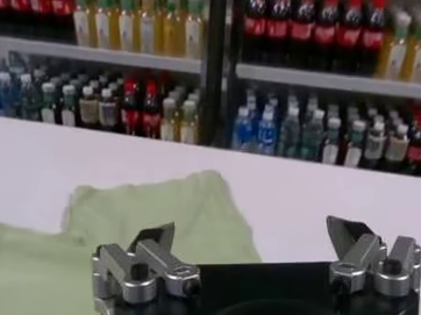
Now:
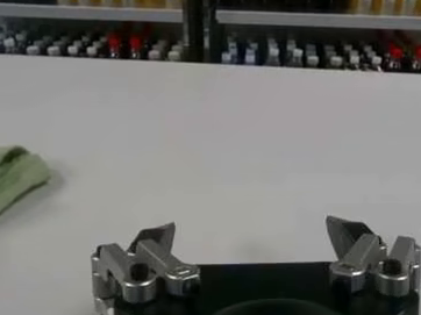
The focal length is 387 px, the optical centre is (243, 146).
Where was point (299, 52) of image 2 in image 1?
[320, 114]
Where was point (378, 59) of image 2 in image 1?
[404, 128]
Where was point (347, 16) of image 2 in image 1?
[373, 81]
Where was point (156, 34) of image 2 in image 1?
[174, 79]
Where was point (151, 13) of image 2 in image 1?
[170, 61]
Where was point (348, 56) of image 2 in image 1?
[372, 121]
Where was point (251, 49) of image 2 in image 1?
[270, 105]
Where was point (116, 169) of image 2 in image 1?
[66, 314]
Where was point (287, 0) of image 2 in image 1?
[312, 60]
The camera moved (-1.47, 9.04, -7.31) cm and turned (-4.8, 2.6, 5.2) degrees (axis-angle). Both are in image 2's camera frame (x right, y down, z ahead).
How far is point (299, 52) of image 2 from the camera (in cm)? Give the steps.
Same point in image 1: (320, 114)
Lens distortion: small
Corrected for the turn = (320, 114) rotated by (4.8, -2.6, -5.2) degrees = (298, 75)
Disparity in y = 75 - 52 = 23 px
Pixels from centre = 75 - 146 = -71 px
Depth = (focal length × move down - pixels from centre × move ahead) / disparity = (387 × 9.04 - (-71) × (-7.31)) / 23 = (3498.48 - 519.01) / 23 = 2979.47 / 23 = 129.5 cm
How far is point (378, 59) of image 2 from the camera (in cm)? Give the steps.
Same point in image 1: (404, 128)
Lens distortion: small
Corrected for the turn = (404, 128) rotated by (4.8, -2.6, -5.2) degrees = (381, 82)
Disparity in y = 82 - 59 = 23 px
Pixels from centre = 82 - 146 = -64 px
Depth = (focal length × move down - pixels from centre × move ahead) / disparity = (387 × 9.04 - (-64) × (-7.31)) / 23 = (3498.48 - 467.84) / 23 = 3030.64 / 23 = 131.8 cm
